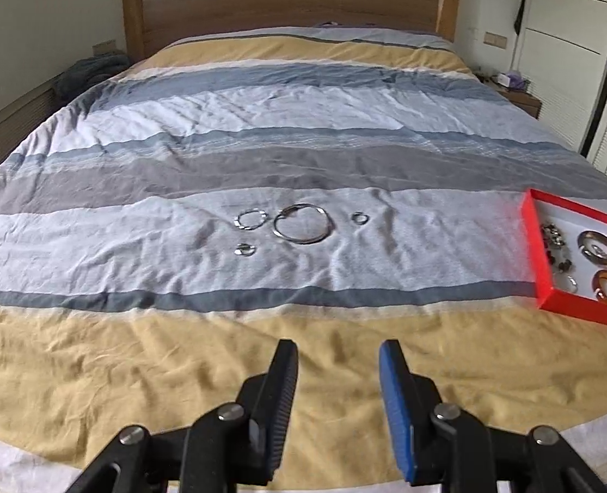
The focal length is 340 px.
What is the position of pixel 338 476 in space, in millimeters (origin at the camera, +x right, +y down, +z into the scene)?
(21, 164, 197)

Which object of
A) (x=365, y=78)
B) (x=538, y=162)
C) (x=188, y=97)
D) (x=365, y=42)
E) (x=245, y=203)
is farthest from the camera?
(x=365, y=42)

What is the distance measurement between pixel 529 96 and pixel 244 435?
2121 mm

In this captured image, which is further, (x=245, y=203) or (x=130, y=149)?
(x=130, y=149)

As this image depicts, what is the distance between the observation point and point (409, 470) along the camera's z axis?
6.1cm

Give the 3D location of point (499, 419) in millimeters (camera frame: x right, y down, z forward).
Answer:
(163, 147, 219)

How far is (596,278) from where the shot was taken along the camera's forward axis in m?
0.320

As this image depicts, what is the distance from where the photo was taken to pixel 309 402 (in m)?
0.242

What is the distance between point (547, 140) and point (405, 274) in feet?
2.313

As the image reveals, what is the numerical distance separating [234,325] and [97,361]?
14.6 cm

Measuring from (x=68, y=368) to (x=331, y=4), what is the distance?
6.077ft

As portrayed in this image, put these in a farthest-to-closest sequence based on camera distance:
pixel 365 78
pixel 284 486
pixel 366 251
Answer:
pixel 365 78 > pixel 366 251 > pixel 284 486

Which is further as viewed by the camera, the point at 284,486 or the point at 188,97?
the point at 188,97

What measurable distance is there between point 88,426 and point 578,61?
2.090 metres

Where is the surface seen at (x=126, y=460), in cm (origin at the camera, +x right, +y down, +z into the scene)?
(-4.2, 4.8, 5.7)

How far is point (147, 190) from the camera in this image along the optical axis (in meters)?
0.486

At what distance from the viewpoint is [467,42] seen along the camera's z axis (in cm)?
158.0

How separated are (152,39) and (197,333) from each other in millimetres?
1882

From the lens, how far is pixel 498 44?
1.565 metres

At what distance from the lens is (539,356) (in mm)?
257

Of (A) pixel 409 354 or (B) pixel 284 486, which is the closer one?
(B) pixel 284 486

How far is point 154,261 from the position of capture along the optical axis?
364mm

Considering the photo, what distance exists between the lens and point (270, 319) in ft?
1.007
